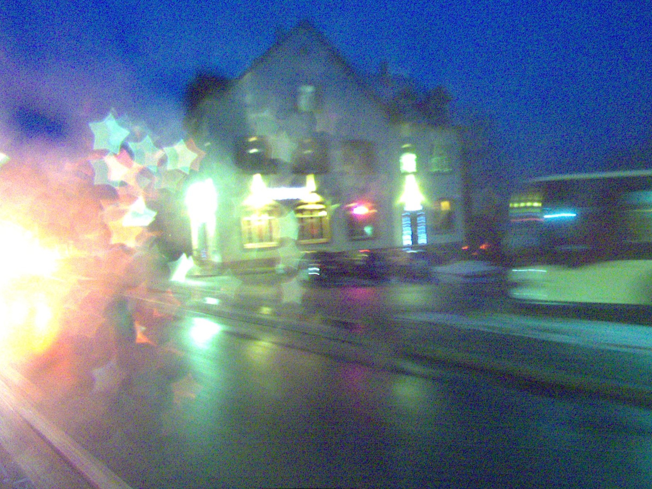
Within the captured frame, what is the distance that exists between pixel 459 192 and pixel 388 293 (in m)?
20.7

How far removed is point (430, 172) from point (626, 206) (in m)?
22.1

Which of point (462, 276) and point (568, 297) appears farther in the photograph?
point (462, 276)

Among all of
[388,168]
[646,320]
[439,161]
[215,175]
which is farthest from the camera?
[439,161]

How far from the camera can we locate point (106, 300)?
419 inches

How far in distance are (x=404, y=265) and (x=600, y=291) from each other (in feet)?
43.4

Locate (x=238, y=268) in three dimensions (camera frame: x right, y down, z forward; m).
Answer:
(-5.09, 1.35, 23.50)

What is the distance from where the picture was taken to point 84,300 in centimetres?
1096

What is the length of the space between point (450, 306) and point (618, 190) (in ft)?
13.6

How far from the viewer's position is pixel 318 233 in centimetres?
2588

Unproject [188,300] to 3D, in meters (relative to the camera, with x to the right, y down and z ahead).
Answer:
(-3.49, 1.39, 10.12)

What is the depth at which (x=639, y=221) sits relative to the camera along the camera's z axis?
839 centimetres

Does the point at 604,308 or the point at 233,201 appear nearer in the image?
the point at 604,308

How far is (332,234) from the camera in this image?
2613 centimetres

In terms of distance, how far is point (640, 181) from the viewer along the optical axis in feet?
27.7

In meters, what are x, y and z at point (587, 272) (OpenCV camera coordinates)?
(5.41, 0.56, 8.64)

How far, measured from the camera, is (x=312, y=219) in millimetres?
25732

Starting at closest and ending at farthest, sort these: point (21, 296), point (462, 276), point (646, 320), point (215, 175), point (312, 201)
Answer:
point (646, 320) → point (21, 296) → point (462, 276) → point (215, 175) → point (312, 201)

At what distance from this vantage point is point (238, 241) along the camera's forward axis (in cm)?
2354

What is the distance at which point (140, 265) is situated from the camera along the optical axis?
30.6 meters

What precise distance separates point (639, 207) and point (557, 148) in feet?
6.27

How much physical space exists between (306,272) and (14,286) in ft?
37.5

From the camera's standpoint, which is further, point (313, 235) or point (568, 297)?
point (313, 235)
